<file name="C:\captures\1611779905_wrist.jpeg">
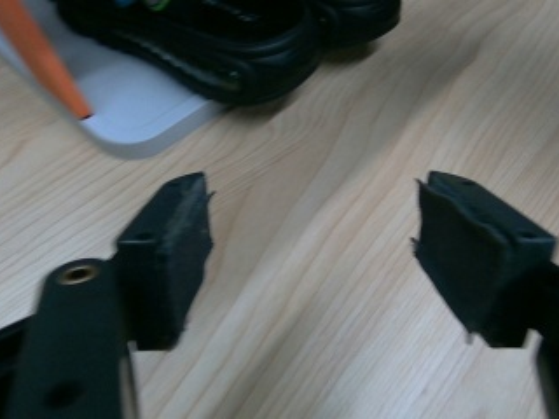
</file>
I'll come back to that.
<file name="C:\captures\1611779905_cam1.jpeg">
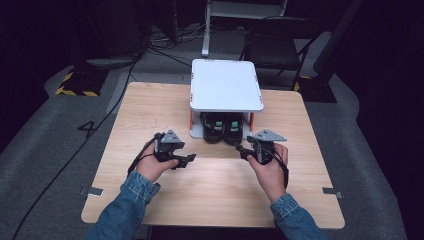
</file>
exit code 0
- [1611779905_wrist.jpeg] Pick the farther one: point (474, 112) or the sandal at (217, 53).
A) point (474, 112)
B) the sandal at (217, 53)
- A
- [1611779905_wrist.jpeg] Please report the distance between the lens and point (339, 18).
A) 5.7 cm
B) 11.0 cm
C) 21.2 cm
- C
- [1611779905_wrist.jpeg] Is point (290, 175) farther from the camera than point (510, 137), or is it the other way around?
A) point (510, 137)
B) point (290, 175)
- A
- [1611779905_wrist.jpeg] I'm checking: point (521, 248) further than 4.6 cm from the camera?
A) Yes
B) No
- A
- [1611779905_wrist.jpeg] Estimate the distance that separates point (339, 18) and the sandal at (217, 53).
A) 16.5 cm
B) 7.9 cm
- B
